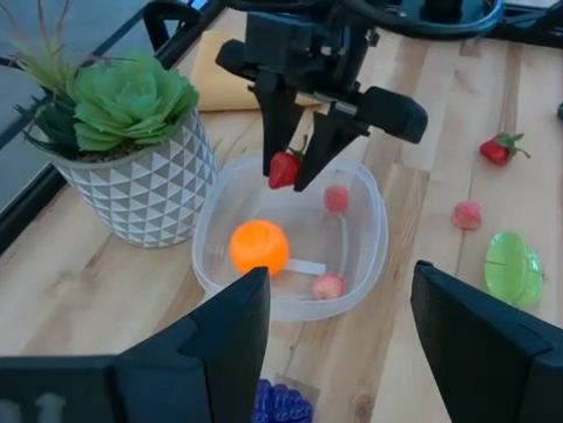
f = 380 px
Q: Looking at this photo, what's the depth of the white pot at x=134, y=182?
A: In camera coordinates, the white pot at x=134, y=182 has a depth of 31.9 cm.
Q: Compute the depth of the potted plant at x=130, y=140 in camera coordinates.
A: The camera sees the potted plant at x=130, y=140 at a depth of 31.3 cm.
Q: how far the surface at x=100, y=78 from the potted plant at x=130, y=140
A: The Euclidean distance from the surface at x=100, y=78 to the potted plant at x=130, y=140 measures 5.4 cm.
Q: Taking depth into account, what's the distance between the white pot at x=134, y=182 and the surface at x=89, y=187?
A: The Euclidean distance from the white pot at x=134, y=182 to the surface at x=89, y=187 measures 3.8 cm.
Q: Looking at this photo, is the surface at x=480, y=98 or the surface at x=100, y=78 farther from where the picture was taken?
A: Between the surface at x=480, y=98 and the surface at x=100, y=78, the one lying at greater depth is the surface at x=480, y=98.
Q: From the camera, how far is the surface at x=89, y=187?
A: The surface at x=89, y=187 lies at roughly 32.2 cm from the camera.
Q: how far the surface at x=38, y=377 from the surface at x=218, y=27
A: The straight-line distance between the surface at x=38, y=377 and the surface at x=218, y=27 is 69.7 cm.
